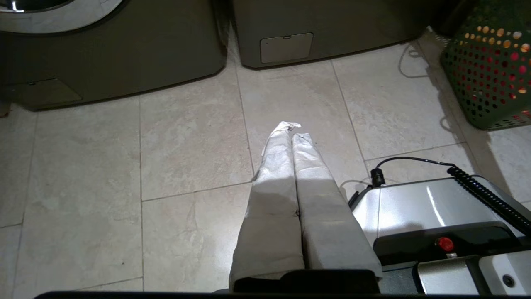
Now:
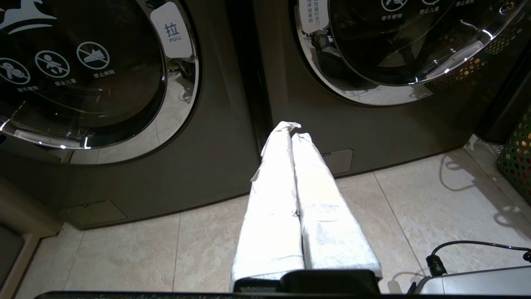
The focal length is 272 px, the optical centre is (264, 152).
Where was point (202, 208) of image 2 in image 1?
[161, 90]
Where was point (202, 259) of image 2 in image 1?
[166, 137]
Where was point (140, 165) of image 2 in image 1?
[88, 38]
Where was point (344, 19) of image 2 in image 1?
out of view
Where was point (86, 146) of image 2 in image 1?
[16, 9]
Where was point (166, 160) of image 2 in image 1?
[116, 35]
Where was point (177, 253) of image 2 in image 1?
[141, 132]
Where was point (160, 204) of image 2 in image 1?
[116, 84]
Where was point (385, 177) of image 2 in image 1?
[341, 64]
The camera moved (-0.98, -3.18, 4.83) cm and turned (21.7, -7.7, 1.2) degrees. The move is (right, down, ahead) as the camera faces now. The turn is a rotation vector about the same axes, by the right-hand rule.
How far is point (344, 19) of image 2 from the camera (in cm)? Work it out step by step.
Match in image 1: out of view, so can't triangulate
Depth by eye ≈ 54.7 cm
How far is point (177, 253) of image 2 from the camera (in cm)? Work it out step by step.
Match in image 1: (141, 132)
Lens distortion: small
Corrected for the turn = (141, 132) rotated by (-21.7, 7.7, -1.2) degrees = (179, 238)
Parallax in y = 238 - 253 = -15 px
Pixels from centre = 238 - 152 = 86 px
Depth = (focal length · move down - pixels from centre · move ahead) / parallax = (272 · (-3.18) - 86 · 4.83) / (-15) = (-864.96 - 415.38) / (-15) = -1280.34 / (-15) = 85.4 cm
